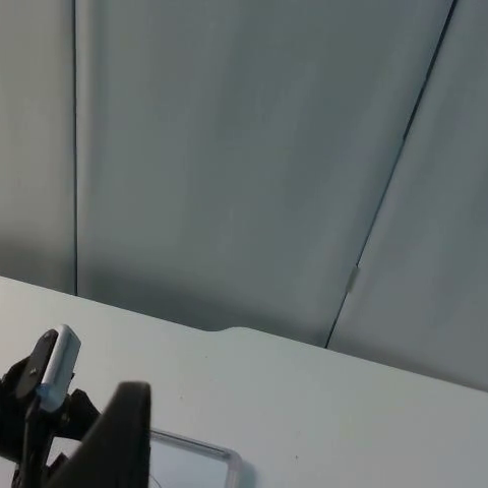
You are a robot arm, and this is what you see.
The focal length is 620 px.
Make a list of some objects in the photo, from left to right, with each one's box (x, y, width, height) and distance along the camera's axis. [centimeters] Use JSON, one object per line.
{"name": "white tray", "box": [49, 430, 193, 58], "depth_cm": 70.8}
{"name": "gray curtain", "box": [77, 0, 372, 345], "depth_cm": 77.3}

